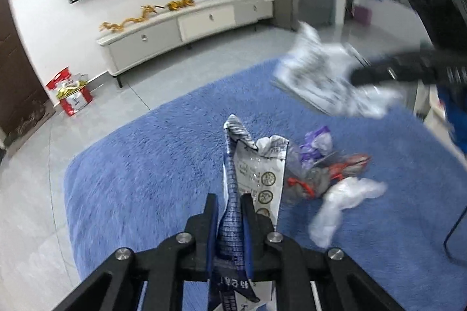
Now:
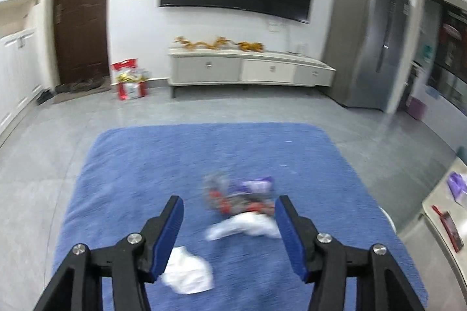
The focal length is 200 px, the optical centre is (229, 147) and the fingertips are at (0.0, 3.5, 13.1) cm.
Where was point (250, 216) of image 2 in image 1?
[345, 187]
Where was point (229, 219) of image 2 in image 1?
[325, 204]
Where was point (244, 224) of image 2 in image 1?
[345, 200]
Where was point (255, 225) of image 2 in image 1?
[356, 195]
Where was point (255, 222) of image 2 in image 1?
[354, 191]
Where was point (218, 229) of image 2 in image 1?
[327, 226]
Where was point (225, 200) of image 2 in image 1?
[306, 182]
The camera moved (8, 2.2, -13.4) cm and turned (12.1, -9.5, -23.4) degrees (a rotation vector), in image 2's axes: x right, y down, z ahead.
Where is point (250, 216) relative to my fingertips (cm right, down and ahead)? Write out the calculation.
Match in image 1: (345, 187)
Lens distortion: too large to triangulate
Depth ≈ 27.5 cm
Right of the camera ≈ 3.0 cm
Down from the camera ≈ 9.9 cm
From the fingertips = (right, down, depth) − fingertips = (3.0, 9.9, 27.5) − (0.0, 3.5, 13.1) = (3.0, 6.4, 14.4) cm
Is that point where the fingertips would close? no
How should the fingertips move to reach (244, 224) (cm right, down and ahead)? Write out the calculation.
Match in image 1: (345, 200)
Lens distortion: too large to triangulate
Depth ≈ 27.0 cm
Right of the camera ≈ 2.1 cm
Down from the camera ≈ 10.9 cm
From the fingertips = (right, down, depth) − fingertips = (2.1, 10.9, 27.0) − (0.0, 3.5, 13.1) = (2.1, 7.4, 13.9) cm
Is that point where the fingertips would close? no
